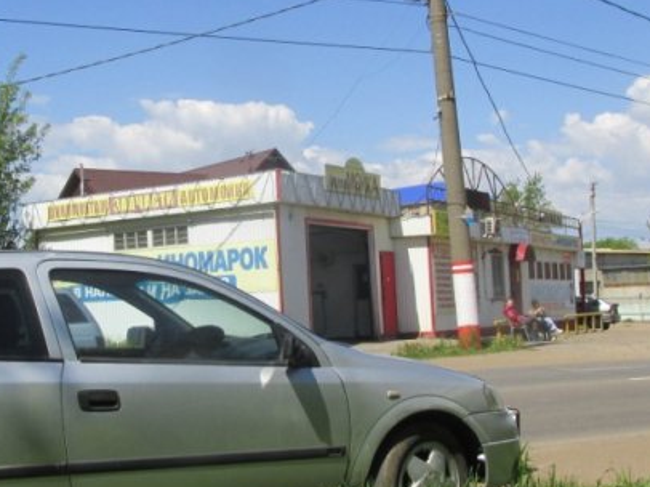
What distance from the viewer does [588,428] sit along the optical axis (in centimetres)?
1043

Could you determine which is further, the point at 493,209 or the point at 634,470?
the point at 493,209

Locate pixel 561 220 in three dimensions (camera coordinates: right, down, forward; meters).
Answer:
(10.80, -1.09, 47.80)

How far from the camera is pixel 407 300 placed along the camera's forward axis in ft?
107

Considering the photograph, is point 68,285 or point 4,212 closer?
point 68,285

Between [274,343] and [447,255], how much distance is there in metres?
28.2

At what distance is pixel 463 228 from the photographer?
2336cm

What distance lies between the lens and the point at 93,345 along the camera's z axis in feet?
15.1

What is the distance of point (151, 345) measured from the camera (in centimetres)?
480

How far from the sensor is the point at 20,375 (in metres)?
4.33

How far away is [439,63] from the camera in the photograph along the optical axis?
23.3 meters

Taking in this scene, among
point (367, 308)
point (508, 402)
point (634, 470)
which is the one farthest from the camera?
point (367, 308)

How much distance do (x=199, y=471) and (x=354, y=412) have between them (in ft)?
2.89

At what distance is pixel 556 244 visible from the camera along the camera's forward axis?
46.4 metres

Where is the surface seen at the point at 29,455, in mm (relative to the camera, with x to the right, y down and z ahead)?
(-1266, 910, 4280)

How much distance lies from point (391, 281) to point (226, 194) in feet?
23.6

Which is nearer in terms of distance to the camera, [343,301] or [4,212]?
[4,212]

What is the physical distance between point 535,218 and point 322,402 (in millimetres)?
40098

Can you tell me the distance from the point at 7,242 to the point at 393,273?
11934mm

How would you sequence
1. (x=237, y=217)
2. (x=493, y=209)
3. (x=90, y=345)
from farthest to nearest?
(x=493, y=209) > (x=237, y=217) > (x=90, y=345)

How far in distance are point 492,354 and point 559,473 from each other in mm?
16604

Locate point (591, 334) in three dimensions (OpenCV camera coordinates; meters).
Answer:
(9.42, 3.20, 37.11)

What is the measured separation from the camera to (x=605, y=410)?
11941 mm
